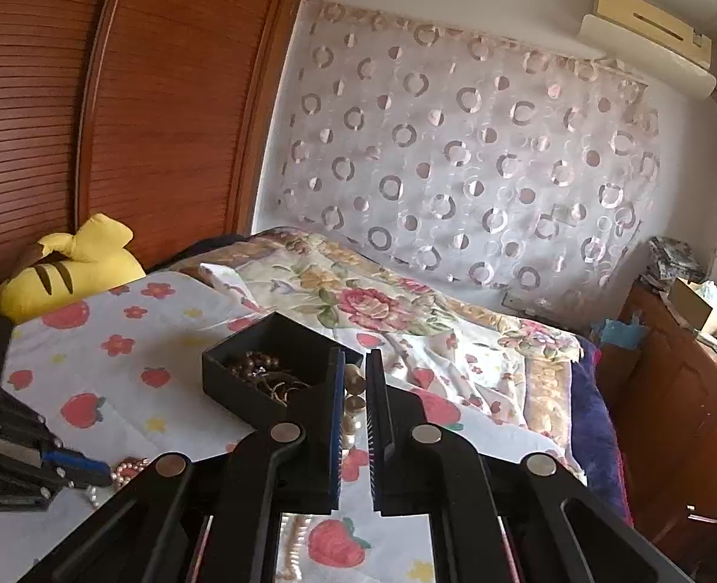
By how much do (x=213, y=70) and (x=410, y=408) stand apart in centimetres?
128.3

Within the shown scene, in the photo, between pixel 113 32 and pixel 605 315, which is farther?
pixel 605 315

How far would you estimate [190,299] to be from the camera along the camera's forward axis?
52.6 centimetres

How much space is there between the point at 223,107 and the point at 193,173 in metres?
0.261

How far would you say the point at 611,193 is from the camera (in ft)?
5.374

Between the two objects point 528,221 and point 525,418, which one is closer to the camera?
point 525,418

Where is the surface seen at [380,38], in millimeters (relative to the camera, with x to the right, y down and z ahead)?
(138, -1494, 1814)

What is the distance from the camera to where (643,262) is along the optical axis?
168.7 centimetres

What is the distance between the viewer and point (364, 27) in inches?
71.54

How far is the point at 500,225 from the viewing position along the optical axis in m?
1.965

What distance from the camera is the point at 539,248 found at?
6.271ft

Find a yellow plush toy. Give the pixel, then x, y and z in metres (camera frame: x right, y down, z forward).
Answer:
(70, 273), at (-0.626, -0.028, 0.621)

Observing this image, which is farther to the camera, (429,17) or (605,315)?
(605,315)

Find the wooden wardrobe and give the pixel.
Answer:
(58,76)

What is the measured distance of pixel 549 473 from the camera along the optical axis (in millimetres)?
64

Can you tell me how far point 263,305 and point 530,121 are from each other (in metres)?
1.681

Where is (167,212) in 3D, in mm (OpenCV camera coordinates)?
(-642, -257, 1099)

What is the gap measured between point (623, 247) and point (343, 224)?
1.722 m

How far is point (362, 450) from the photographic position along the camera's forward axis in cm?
35.5
